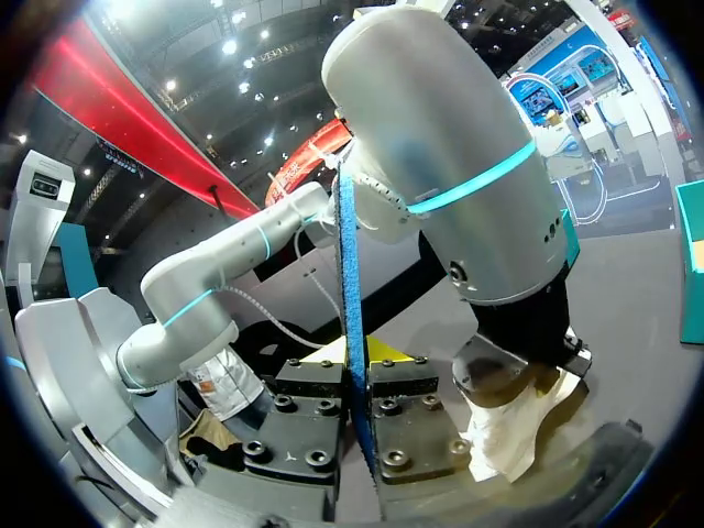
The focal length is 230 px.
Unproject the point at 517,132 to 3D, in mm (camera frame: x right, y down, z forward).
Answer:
(78, -59, 82)

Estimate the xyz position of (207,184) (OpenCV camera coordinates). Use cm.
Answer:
(-416.4, -192.0, 535.8)

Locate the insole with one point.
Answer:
[352,286]

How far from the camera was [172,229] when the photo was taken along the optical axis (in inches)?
213.03

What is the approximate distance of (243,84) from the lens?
4.02 metres

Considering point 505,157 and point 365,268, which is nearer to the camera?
point 505,157

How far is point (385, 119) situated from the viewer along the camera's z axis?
101 mm

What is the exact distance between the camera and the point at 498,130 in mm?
82

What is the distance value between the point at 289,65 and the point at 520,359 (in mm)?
6471

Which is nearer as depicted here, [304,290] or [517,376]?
[517,376]

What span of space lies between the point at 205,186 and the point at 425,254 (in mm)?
5991

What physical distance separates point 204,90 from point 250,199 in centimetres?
383.9

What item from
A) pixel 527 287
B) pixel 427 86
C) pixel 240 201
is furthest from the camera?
pixel 240 201

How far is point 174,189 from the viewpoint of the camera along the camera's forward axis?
16.075 ft

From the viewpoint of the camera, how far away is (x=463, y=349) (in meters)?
0.18

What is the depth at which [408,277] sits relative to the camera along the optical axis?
2843 mm

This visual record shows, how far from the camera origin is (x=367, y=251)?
2.76m

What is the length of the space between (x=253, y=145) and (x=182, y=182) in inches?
94.56
